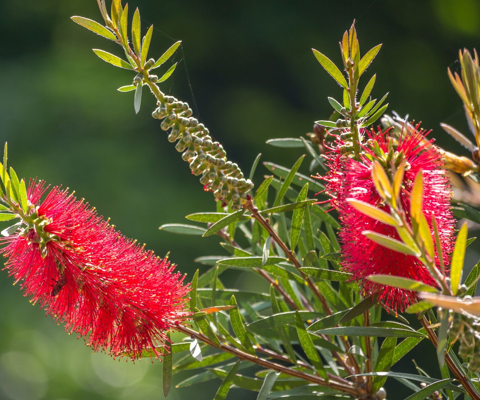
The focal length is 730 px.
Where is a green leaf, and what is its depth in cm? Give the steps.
Location: (372, 332)
Edge pixels: (317, 330), (424, 335)
Apparent span = √((424 − 317)² + (335 − 330)²) = 107 px
Actual span ≈ 6.2 cm
Distance from the camera = focal length × actual span / apparent span = 730 × 6.2 / 107 = 42.3 cm
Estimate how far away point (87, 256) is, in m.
0.458
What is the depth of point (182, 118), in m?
0.438
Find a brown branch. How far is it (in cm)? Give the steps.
Location: (274, 366)
Edge pixels: (175, 328), (360, 395)
Apparent span = √((360 − 175)² + (395 − 328)²) = 197 px
Actual span ≈ 12.9 cm
Distance from the camera = focal length × actual span / apparent span = 730 × 12.9 / 197 = 47.8 cm
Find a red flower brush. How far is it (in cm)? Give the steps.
Location: (366, 192)
Edge pixels: (385, 304), (388, 131)
Apparent span = √((388 − 385)² + (304 − 131)²) = 173 px
Actual span ≈ 9.8 cm
Distance from the camera = focal length × actual span / apparent span = 730 × 9.8 / 173 = 41.4 cm
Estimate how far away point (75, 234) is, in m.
0.462
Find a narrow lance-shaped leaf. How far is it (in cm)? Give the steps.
Location: (458, 259)
Edge pixels: (453, 294), (464, 222)
Apparent span = √((464 − 453)² + (294 − 222)²) = 73 px
Actual span ≈ 3.4 cm
Distance from the camera = focal length × actual span / apparent span = 730 × 3.4 / 73 = 34.0 cm
